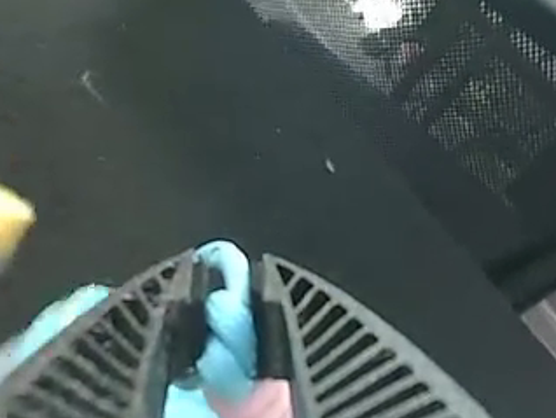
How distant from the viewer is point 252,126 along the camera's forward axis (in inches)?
21.53

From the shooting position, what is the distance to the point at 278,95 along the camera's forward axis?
579 millimetres

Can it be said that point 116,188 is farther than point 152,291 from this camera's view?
Yes

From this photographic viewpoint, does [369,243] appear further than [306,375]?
Yes

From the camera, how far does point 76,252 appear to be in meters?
0.433

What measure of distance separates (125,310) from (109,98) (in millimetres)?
405

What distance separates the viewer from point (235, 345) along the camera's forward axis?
0.129m

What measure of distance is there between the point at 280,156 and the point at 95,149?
12.9cm

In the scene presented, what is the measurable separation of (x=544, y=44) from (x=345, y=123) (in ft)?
0.561

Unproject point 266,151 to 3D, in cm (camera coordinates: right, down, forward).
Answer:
(-0.8, -3.9, 53.9)

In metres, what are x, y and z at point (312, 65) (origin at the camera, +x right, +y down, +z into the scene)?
(0.027, -0.114, 0.621)

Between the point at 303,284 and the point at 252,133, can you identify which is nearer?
the point at 303,284

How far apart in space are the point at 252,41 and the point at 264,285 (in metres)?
0.496

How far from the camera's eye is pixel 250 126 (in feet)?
1.794

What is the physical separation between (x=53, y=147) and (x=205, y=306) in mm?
361

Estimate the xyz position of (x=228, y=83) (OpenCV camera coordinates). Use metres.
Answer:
(-0.036, -0.090, 0.563)

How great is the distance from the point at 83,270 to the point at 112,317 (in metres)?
0.320

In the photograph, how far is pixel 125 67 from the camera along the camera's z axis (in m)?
0.529

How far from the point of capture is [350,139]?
1.917 feet

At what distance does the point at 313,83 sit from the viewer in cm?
60.5

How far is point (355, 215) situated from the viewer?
1.768ft
